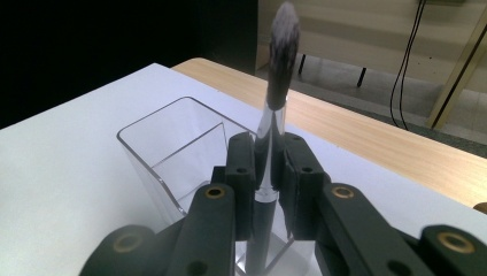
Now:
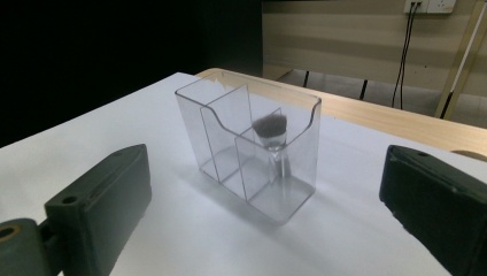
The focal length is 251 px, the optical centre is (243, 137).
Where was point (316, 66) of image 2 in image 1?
[314, 50]
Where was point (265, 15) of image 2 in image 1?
out of view
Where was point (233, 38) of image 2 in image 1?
[225, 16]
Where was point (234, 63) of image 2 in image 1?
[226, 45]
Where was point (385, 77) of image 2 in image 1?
[386, 67]
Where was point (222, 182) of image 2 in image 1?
hidden
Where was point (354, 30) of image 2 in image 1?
[358, 13]
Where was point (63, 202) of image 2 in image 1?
on the gripper
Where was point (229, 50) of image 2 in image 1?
[220, 30]
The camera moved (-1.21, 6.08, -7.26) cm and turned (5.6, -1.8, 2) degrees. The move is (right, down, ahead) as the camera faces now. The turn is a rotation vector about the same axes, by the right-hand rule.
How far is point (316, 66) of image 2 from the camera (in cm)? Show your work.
In image 1: (314, 50)
Lens distortion: small
Corrected for the turn = (314, 50) rotated by (-5.6, 1.8, -2) degrees = (318, 74)
Disparity in y = 74 − 66 = 8 px, too small to triangulate
Estimated depth ≈ 149.7 cm
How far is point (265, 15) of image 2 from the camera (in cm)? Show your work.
In image 1: out of view, so can't triangulate
Estimated depth ≈ 152.4 cm
